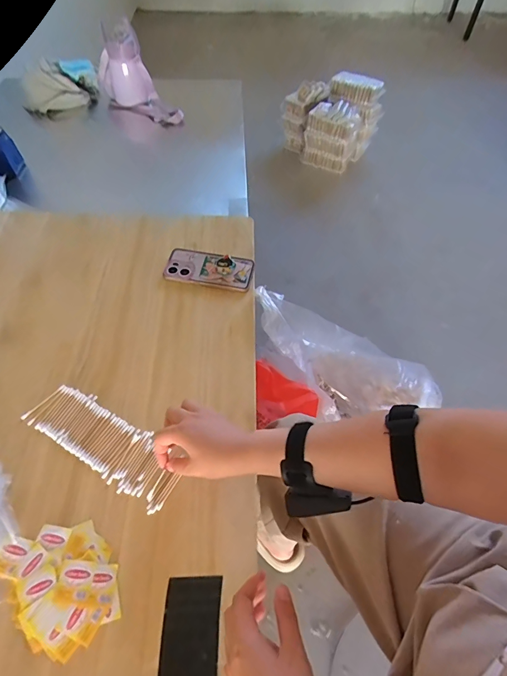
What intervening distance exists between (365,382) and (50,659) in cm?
86.4

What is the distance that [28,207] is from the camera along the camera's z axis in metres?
1.006

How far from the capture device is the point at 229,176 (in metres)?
1.041

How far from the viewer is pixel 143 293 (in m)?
0.691

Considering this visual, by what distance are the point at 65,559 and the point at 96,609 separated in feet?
0.225

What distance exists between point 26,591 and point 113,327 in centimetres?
37.2

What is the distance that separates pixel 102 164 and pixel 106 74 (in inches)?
9.87

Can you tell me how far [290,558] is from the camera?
2.796 ft

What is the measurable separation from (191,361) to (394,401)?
0.629 meters

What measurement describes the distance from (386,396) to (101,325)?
2.450 feet

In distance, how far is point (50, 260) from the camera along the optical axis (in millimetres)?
715

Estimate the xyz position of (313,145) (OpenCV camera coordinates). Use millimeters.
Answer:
(263, -838, 1673)

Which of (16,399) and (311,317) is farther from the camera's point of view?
(311,317)

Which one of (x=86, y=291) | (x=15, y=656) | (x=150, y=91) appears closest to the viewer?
(x=15, y=656)

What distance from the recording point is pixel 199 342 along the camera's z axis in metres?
0.653

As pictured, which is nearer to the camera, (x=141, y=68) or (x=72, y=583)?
(x=72, y=583)

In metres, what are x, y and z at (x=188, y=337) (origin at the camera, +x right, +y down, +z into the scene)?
(-0.112, -0.001, 0.657)

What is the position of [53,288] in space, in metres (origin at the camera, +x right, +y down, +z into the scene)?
(-0.353, -0.087, 0.679)

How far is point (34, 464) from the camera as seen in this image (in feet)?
1.712

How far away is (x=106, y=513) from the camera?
49.7cm

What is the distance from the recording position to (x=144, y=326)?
65.8 cm

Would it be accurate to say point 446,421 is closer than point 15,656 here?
Yes

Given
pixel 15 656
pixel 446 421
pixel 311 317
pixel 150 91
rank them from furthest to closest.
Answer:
1. pixel 150 91
2. pixel 311 317
3. pixel 15 656
4. pixel 446 421
